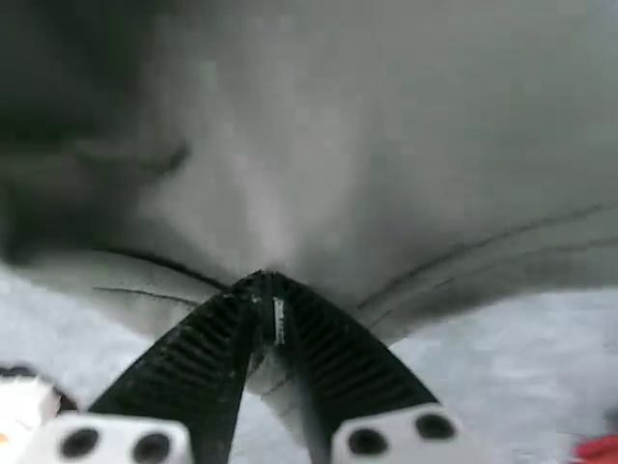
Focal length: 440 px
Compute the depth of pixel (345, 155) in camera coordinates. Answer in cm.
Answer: Approx. 12.3cm.
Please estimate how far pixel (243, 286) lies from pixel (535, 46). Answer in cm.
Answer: Approx. 9.3cm.
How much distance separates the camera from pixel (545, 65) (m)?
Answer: Approx. 0.099m.
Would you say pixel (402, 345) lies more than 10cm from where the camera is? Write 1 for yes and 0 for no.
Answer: 1
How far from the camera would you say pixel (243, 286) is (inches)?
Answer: Approx. 4.9in.
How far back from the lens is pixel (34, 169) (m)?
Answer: Approx. 0.147m.
